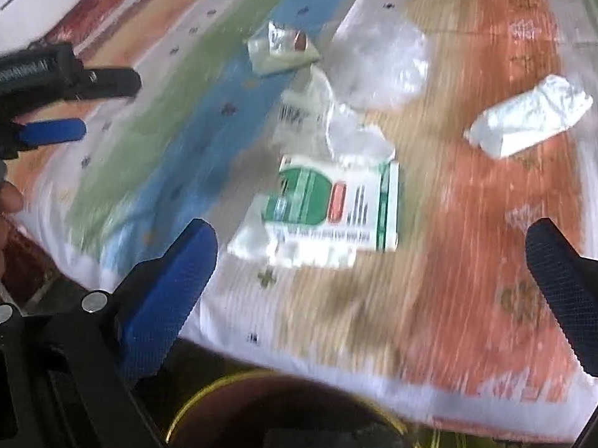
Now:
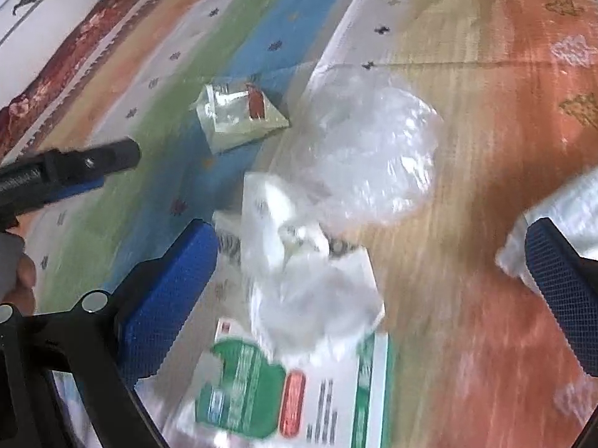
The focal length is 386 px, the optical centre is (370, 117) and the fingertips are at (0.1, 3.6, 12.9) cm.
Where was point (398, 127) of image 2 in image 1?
[406, 54]
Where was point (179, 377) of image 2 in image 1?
[232, 217]
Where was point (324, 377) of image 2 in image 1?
[359, 184]
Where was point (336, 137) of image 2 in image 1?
[364, 58]
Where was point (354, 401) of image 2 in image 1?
[378, 200]
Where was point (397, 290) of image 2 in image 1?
[400, 151]
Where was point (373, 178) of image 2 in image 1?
[387, 84]
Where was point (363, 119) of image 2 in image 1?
[382, 48]
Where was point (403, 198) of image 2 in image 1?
[405, 98]
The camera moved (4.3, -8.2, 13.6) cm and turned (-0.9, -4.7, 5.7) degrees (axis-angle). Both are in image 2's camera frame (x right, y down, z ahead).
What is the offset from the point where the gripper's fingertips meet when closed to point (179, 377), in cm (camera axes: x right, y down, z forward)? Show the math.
Match in image 1: (232, 217)
Lens distortion: too large to triangulate
Depth ≈ 19.5 cm
Right of the camera ≈ -13.1 cm
Down from the camera ≈ 17.8 cm
From the fingertips = (right, down, depth) - fingertips = (-13.1, 17.8, 19.5) - (0.1, 3.6, 12.9) = (-13.2, 14.2, 6.6) cm
If I closed now, would that point be between the fingertips? no
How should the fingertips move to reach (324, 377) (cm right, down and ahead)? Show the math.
Match in image 1: (359, 184)
Lens distortion: too large to triangulate
Depth ≈ 15.8 cm
Right of the camera ≈ -2.2 cm
Down from the camera ≈ 12.8 cm
From the fingertips = (right, down, depth) - fingertips = (-2.2, 12.8, 15.8) - (0.1, 3.6, 12.9) = (-2.3, 9.2, 2.9) cm
If I closed now, would that point be between the fingertips? no
